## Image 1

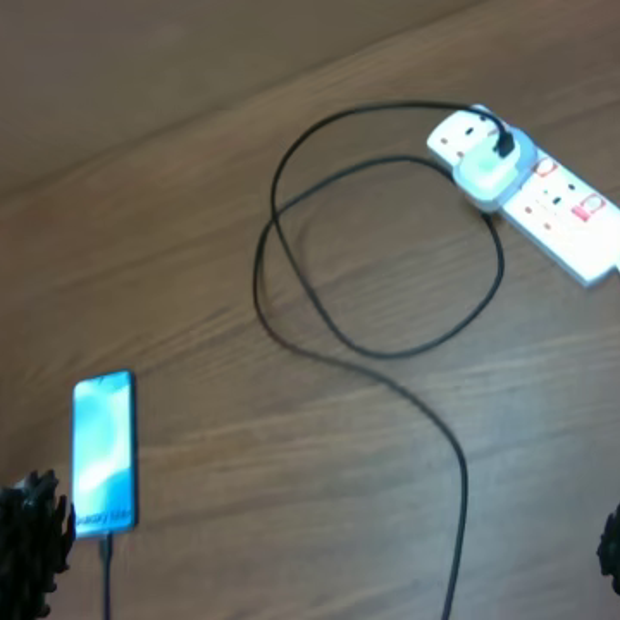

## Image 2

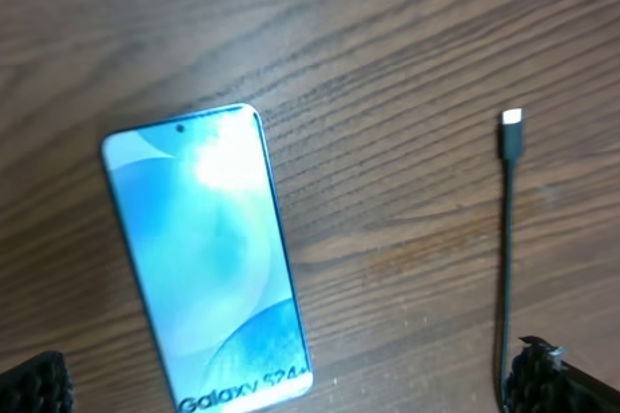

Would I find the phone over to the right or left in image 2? left
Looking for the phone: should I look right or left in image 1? left
